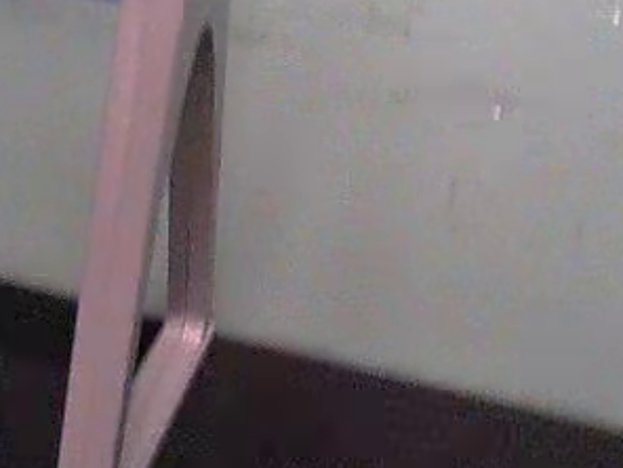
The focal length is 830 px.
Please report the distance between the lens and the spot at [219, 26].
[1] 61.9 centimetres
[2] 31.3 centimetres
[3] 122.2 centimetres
2
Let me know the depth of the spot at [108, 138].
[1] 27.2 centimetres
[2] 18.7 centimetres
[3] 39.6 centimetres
1
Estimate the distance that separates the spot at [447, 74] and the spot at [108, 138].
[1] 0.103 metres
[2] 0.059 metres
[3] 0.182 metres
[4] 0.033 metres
3
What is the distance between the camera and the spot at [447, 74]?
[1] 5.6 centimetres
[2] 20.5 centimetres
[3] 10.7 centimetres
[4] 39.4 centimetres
4
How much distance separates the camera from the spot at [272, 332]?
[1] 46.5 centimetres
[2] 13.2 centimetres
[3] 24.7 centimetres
1
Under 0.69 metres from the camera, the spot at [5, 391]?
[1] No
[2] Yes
2
